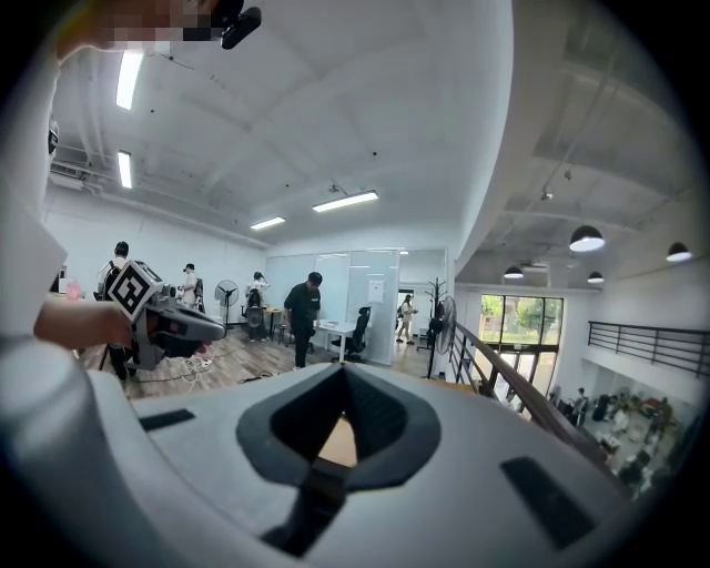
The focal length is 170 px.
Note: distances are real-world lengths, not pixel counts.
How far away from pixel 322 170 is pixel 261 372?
389.8 centimetres

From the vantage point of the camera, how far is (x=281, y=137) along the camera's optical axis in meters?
2.172

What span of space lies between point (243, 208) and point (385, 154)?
4.243 m

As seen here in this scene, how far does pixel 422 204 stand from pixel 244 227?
481.7cm

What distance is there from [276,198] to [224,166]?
1.439 m

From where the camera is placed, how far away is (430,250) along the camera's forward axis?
3.136 metres

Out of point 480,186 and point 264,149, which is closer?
point 480,186

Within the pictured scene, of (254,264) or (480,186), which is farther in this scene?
(254,264)

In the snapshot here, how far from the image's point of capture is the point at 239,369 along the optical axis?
2250 mm

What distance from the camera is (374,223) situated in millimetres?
3697

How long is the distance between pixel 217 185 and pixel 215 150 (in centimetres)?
124.7

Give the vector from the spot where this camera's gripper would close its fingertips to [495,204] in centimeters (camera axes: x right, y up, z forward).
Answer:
(127.3, 72.9, 98.7)

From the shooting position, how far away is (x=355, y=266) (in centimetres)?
380.9

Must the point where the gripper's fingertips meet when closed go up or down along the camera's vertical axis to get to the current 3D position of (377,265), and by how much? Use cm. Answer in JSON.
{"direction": "up", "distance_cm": 42.6}

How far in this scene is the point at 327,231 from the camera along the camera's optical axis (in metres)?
4.251

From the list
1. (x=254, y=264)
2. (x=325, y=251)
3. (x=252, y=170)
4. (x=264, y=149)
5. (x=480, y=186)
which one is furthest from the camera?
(x=254, y=264)

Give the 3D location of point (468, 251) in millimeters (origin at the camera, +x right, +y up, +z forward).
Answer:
(1892, 499, 2288)

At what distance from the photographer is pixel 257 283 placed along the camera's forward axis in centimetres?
327.6

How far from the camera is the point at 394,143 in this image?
2244 millimetres

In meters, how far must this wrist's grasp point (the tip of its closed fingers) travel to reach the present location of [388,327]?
3.424

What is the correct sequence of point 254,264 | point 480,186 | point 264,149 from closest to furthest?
1. point 480,186
2. point 264,149
3. point 254,264

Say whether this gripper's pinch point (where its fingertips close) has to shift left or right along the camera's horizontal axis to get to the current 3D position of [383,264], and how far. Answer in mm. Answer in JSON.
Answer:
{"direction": "right", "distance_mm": 749}

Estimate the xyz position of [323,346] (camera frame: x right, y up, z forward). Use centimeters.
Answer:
(-61.4, -155.1, 389.2)

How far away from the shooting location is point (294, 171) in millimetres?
3037

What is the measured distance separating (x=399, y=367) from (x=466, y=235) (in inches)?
104.63

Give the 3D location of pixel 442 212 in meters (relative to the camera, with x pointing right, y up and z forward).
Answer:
(1.929, 1.457, 3.048)

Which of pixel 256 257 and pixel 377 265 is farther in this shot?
pixel 256 257
